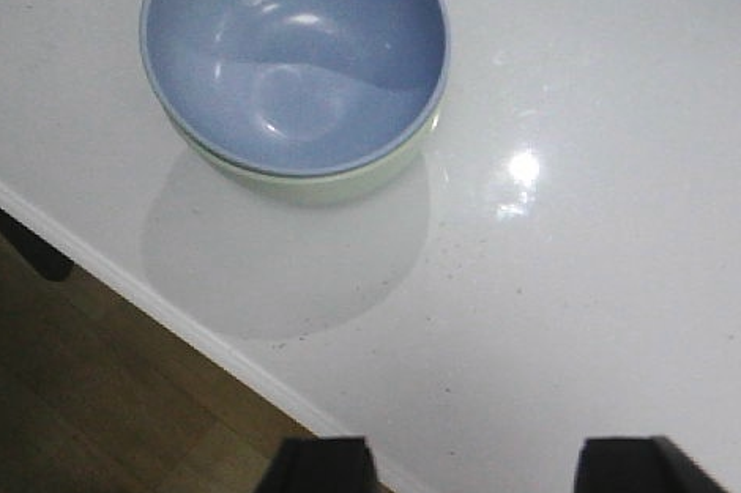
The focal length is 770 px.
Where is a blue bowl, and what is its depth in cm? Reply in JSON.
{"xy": [297, 44], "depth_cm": 40.2}
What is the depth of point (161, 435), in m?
1.10
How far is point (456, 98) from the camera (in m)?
0.43
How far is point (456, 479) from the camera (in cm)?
34.2
